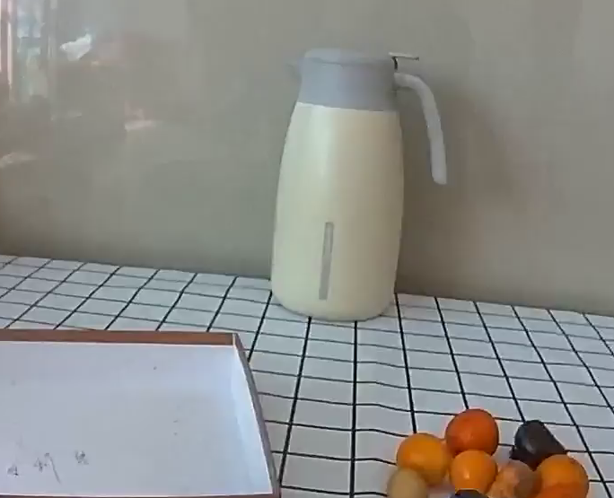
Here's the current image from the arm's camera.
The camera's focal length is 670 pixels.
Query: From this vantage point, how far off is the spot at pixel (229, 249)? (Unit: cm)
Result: 81.9 cm
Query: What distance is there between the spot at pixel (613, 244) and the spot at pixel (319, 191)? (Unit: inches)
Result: 15.4 in
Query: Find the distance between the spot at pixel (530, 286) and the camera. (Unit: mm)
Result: 799 mm
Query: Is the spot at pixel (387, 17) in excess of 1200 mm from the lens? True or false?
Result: False
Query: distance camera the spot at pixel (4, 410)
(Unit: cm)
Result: 45.0 cm
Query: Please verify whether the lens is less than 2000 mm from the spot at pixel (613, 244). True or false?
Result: True
